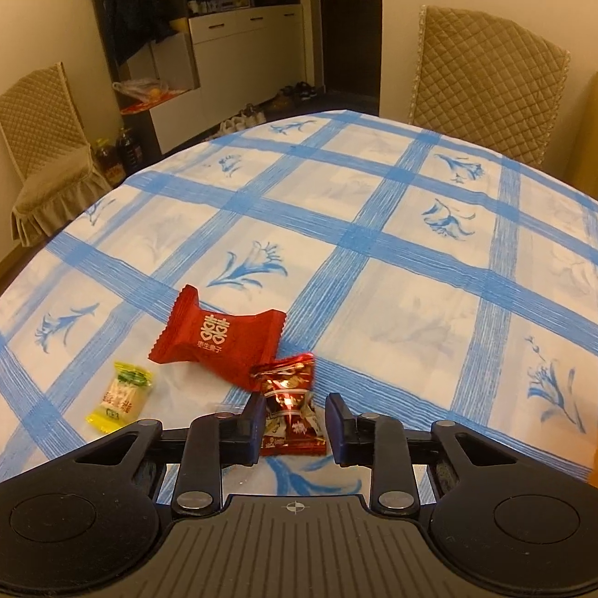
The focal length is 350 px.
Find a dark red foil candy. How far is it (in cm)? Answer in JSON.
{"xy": [291, 405], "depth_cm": 16.5}
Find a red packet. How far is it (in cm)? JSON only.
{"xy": [218, 341], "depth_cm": 17.9}
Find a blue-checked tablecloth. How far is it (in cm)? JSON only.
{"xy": [388, 239], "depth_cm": 25.4}
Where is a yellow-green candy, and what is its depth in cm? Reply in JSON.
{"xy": [123, 398], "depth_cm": 17.5}
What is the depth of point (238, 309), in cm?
22.3
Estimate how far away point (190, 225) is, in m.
0.283
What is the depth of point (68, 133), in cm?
130.9
